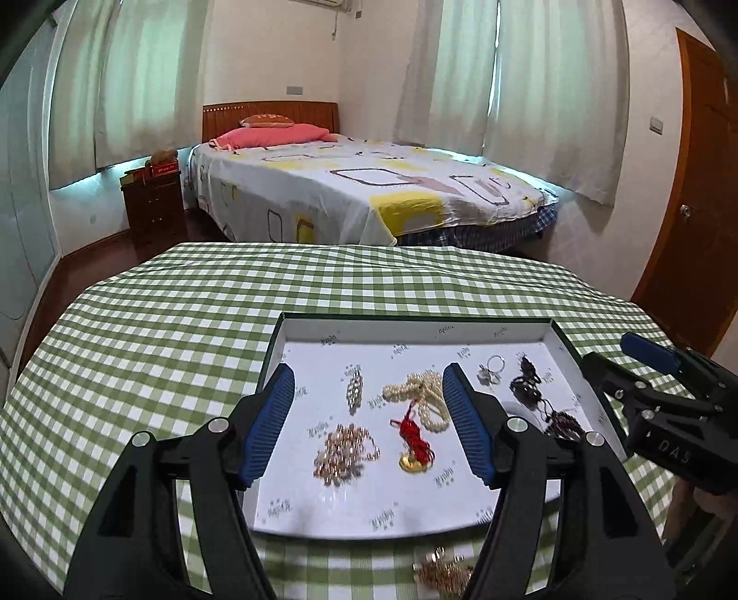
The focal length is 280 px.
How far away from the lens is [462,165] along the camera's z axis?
4.570 feet

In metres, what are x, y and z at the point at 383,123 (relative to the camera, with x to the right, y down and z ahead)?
(0.117, -1.506, 2.124)

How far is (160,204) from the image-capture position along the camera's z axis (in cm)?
147.8

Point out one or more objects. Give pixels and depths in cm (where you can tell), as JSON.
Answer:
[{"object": "shallow white-lined tray", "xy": [415, 323], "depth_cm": 29.5}, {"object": "counter", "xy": [139, 323], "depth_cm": 28.2}, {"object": "bed", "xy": [369, 194], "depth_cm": 57.2}, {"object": "gold chain", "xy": [346, 455]}, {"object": "gold charm", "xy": [415, 446], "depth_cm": 19.5}, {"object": "small silver brooch", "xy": [354, 387], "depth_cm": 25.1}]

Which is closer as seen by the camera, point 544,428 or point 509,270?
point 544,428

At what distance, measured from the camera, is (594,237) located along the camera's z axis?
49.18 inches

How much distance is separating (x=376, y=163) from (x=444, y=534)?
3.550ft

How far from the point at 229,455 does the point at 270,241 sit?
889 millimetres

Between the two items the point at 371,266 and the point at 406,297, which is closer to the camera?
the point at 406,297

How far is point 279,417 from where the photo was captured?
0.306 ft

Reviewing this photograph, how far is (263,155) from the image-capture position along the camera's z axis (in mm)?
1156

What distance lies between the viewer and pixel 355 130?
2366mm

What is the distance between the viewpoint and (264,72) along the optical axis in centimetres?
177.0

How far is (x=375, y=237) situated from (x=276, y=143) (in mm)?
1606

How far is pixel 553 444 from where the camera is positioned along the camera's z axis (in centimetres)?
6.5

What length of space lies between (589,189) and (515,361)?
1.486m

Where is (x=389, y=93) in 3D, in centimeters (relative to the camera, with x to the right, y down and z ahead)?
(16.9, -172.3, 194.3)
